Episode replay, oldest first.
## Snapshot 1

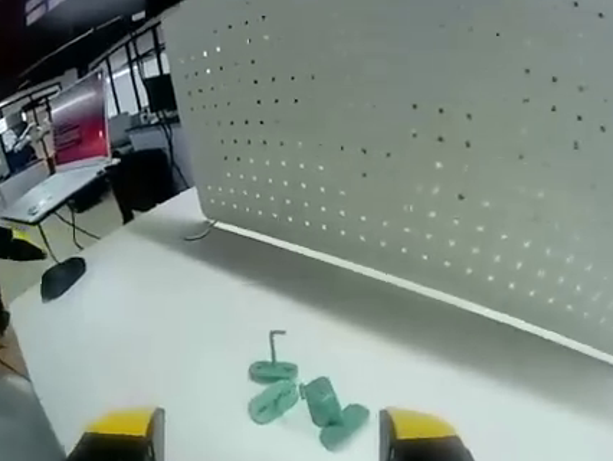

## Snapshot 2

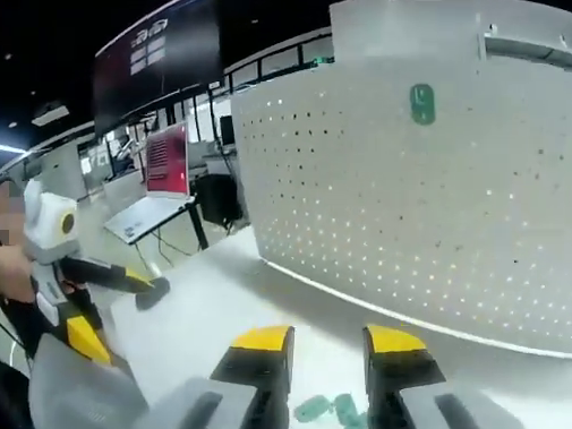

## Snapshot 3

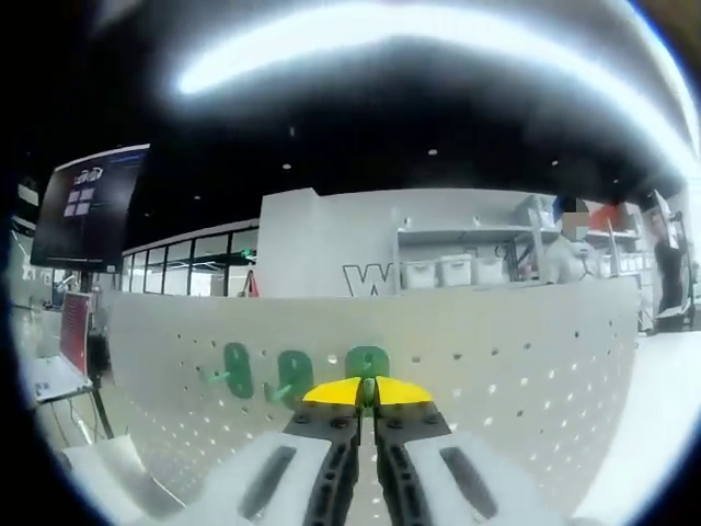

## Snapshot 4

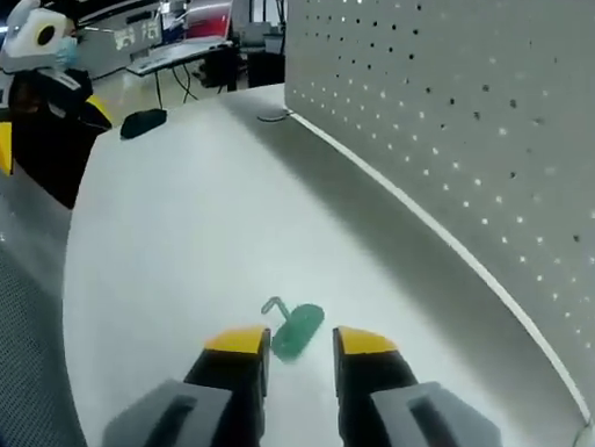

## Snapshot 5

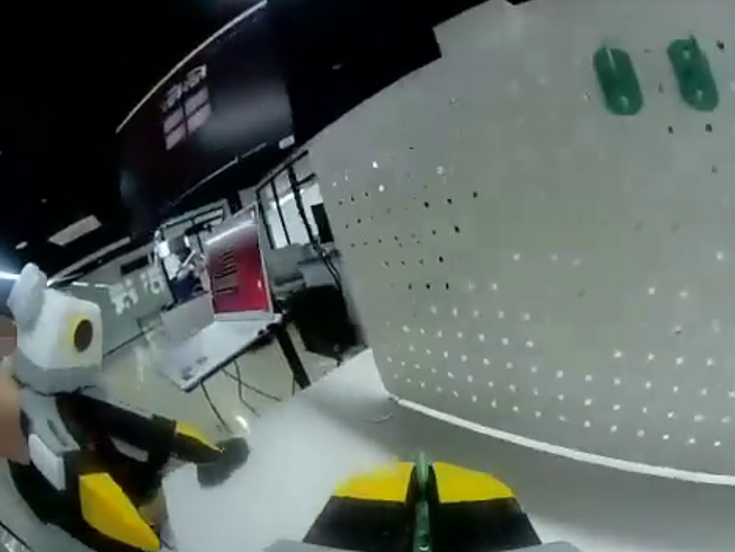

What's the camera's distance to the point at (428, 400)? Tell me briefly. Depth: 15.4 inches.
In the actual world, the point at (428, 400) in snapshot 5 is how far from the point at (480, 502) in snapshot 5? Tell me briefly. Around 13.4 inches.
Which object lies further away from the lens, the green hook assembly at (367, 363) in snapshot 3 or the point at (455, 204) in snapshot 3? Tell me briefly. The point at (455, 204) in snapshot 3 is the more distant one.
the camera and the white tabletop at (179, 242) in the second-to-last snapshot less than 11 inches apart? Yes.
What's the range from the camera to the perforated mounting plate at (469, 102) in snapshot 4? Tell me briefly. Roughly 5.7 inches.
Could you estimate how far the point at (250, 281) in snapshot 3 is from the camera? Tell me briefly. I'd say 97.7 inches.
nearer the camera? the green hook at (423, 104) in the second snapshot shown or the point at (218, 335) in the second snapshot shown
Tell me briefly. The green hook at (423, 104) in the second snapshot shown, it seems.
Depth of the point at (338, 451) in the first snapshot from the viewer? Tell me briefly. I'd estimate 7.3 inches.
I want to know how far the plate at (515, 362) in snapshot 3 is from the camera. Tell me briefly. Its depth is about 4.7 inches.
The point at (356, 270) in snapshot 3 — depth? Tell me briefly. Depth: 106.7 inches.
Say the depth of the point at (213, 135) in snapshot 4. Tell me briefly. The point at (213, 135) in snapshot 4 sits about 13.9 inches away.
